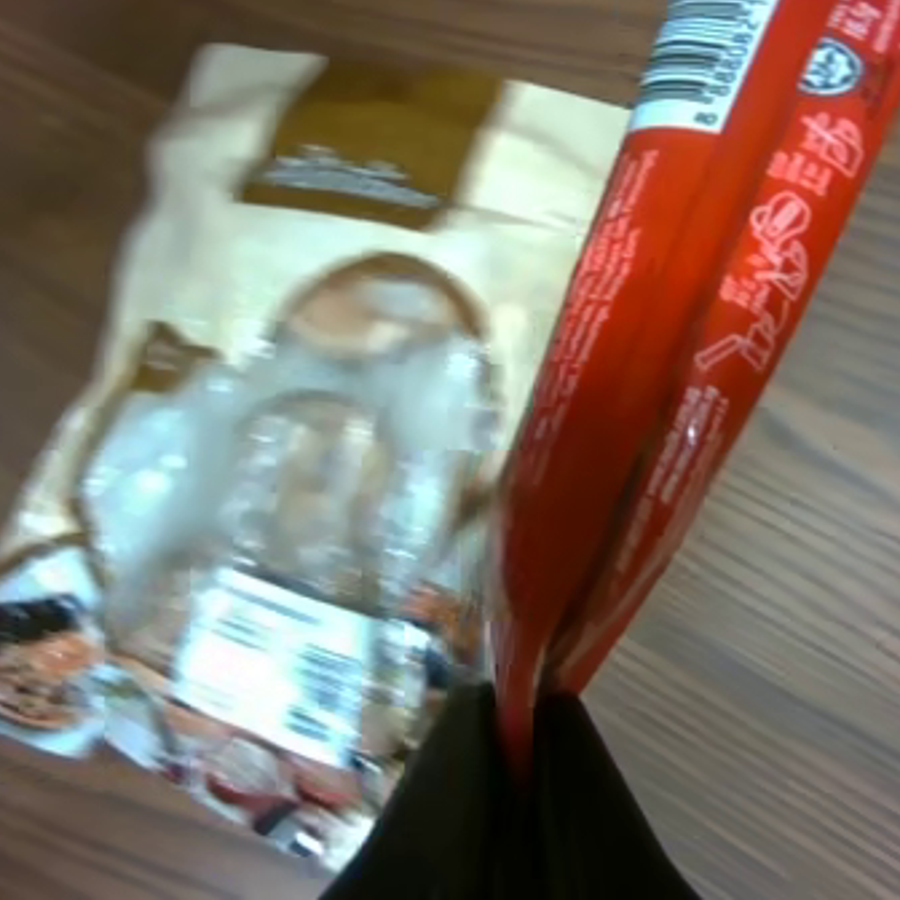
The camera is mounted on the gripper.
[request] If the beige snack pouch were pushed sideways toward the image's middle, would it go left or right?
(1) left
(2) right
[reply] 2
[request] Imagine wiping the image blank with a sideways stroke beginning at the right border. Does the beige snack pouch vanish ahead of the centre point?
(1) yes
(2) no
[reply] 2
